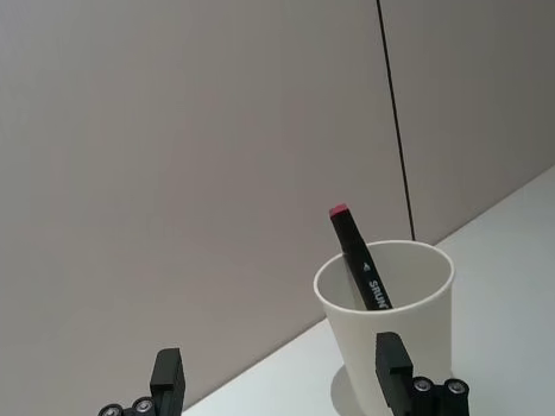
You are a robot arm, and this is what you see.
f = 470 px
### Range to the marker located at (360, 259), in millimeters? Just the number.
327

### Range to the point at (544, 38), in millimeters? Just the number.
621

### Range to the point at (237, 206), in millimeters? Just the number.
394

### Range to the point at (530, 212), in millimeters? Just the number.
586

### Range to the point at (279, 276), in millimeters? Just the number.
433

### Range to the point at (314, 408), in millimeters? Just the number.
368

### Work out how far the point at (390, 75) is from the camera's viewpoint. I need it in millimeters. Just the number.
474

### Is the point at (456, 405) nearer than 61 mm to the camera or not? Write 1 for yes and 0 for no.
0

